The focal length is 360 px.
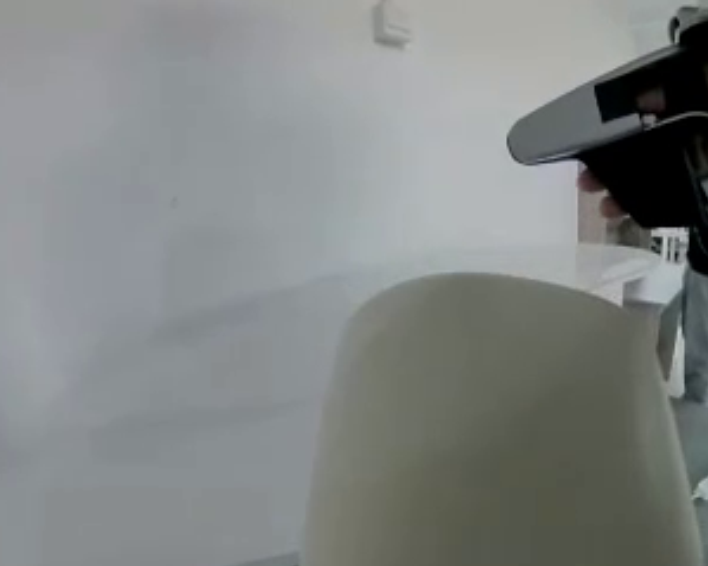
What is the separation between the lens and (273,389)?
75.1 centimetres

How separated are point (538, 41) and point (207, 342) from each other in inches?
55.16

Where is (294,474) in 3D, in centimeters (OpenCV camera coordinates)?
(-15.5, 41.5, 75.9)

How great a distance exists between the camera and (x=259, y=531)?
0.706 metres

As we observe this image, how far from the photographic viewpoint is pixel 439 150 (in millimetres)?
946

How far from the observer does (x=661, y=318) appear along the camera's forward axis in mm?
1106

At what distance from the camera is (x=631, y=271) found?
0.513 metres

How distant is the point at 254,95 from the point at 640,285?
160.7 centimetres

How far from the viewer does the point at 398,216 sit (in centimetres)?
89.9

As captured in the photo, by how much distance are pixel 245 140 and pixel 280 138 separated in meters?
0.070

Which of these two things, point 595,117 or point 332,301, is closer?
point 595,117

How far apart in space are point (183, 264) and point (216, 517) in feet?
1.609

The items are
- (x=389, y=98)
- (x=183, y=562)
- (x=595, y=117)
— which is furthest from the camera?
(x=389, y=98)

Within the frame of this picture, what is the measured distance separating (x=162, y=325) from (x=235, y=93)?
42.6 centimetres

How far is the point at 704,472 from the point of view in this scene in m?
0.590

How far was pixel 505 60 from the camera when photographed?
1047 millimetres

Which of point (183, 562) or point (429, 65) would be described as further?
point (429, 65)

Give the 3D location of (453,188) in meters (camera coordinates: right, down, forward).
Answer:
(0.259, -0.269, 0.980)

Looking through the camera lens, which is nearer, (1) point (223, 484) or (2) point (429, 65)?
(1) point (223, 484)

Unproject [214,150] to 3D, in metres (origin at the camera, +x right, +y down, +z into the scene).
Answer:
(-0.256, -0.239, 0.682)

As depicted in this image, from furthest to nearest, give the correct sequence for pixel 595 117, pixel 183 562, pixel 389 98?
pixel 389 98, pixel 183 562, pixel 595 117

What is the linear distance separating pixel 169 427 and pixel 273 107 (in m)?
0.614

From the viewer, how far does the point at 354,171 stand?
0.832 m
